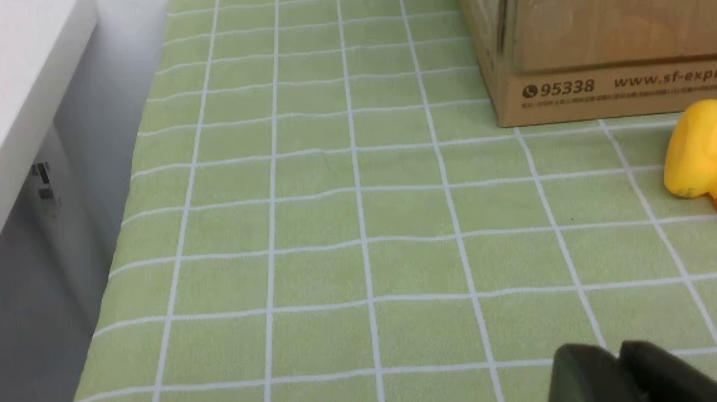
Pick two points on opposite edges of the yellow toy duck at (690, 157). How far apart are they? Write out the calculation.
Actual size ≈ 4.6 cm
Endpoints: (690, 106), (690, 197)
Size in the image = 197 - 106 = 91 px
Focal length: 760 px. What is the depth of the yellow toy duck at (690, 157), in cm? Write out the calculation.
Depth = focal length × actual size / size in the image = 760 × 4.6 / 91 = 38.4 cm
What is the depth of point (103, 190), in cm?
74.8
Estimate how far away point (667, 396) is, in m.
0.09
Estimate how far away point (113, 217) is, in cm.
77.1
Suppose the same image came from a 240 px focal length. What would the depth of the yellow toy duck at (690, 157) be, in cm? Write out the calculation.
Depth = focal length × actual size / size in the image = 240 × 4.6 / 91 = 12.1 cm
